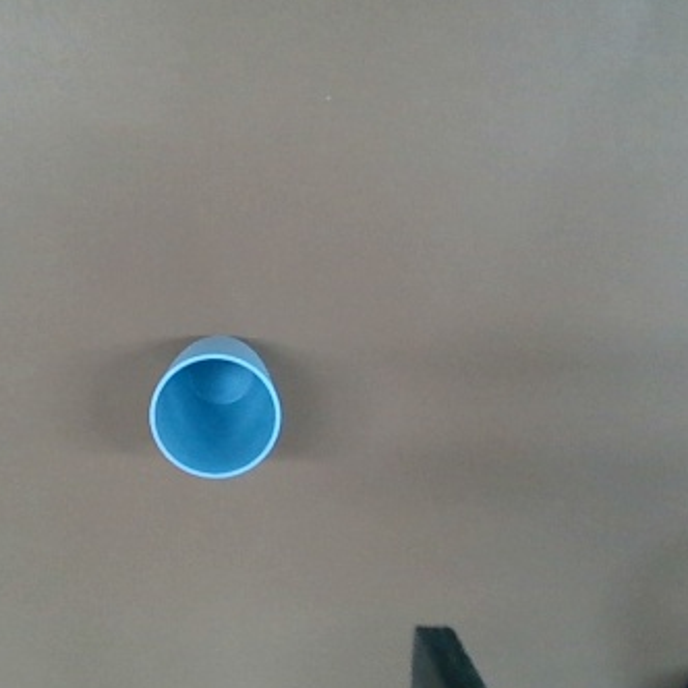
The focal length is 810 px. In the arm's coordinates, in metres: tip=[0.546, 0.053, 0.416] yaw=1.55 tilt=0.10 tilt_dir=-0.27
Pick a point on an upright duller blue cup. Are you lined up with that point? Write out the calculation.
Upright duller blue cup: at (214, 411)
Spot straight below the gripper: (231, 311)
Offset right in the picture ≈ -0.013 m
Offset up in the picture ≈ -0.070 m
Picture right, in the arm's axes = (cos(yaw), sin(yaw)) = (cos(1.55), sin(1.55)) = (0.021, 1.000)
Picture up, in the arm's axes = (-sin(yaw), cos(yaw)) = (-1.000, 0.021)
Move = offset right · picture right + offset up · picture up = -0.013 · (0.021, 1.000) + (-0.070) · (-1.000, 0.021) = (0.070, -0.014) m
New position = tip + move = (0.546, 0.053) + (0.070, -0.014) = (0.616, 0.039) m
Distance to move = √(0.070² + (-0.014)²) = 0.071 m
Lined up (within 0.02 m)? 0.071 ≥ 0.02, so no
